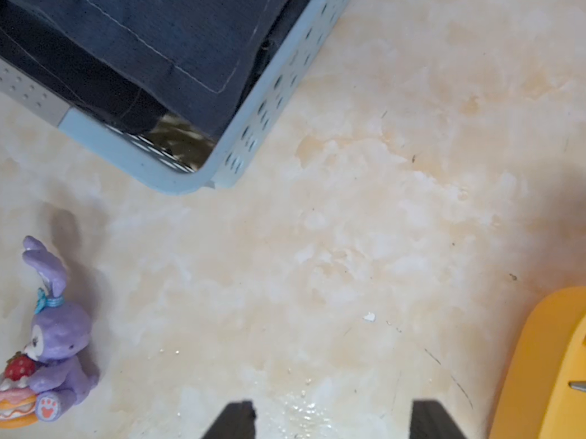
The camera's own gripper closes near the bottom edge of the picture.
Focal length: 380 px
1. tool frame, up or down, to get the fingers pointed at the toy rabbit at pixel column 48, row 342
down
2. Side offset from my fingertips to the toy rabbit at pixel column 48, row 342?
left 0.149 meters
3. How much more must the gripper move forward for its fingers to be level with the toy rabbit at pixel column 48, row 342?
0.087 meters
